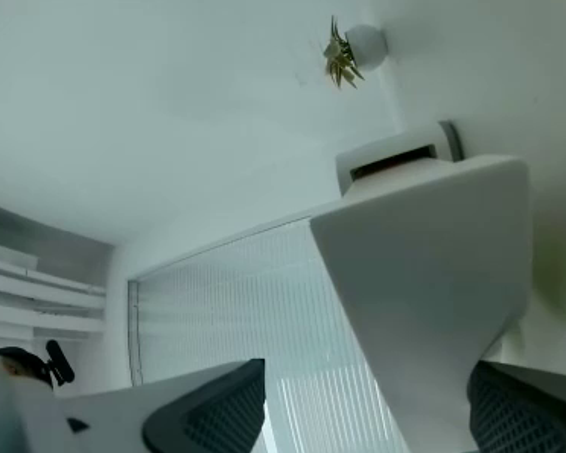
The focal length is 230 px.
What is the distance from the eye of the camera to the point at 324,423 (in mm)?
594

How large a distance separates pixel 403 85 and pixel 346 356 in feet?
2.34

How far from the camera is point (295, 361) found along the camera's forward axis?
2.351ft

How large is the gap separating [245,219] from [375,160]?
885 mm

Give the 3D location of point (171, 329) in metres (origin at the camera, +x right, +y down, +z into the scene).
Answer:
(-0.578, 0.483, 1.095)

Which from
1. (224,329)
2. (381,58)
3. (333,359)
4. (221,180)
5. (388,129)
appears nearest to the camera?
(381,58)

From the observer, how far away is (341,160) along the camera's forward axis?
148 millimetres

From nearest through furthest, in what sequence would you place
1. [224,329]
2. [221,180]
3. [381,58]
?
[381,58]
[224,329]
[221,180]

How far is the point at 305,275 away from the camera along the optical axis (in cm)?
80.0

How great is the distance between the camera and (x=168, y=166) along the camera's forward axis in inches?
39.13

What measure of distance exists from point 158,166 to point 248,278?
0.60m

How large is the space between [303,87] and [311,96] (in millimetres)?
43

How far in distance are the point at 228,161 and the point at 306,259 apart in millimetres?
530

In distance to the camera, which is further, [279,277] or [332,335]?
[279,277]

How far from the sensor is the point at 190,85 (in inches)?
26.95

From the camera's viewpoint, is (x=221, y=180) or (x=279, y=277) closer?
(x=279, y=277)

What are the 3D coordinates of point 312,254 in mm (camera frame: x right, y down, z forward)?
(102, 99, 810)

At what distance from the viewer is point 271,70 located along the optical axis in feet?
2.13

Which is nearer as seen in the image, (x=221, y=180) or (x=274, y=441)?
(x=274, y=441)

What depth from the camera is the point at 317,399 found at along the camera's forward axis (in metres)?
0.64

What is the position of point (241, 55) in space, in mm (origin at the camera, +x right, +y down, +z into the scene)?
(-144, -479, 609)

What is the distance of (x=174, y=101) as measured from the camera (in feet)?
2.38

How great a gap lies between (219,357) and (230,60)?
3.399 ft
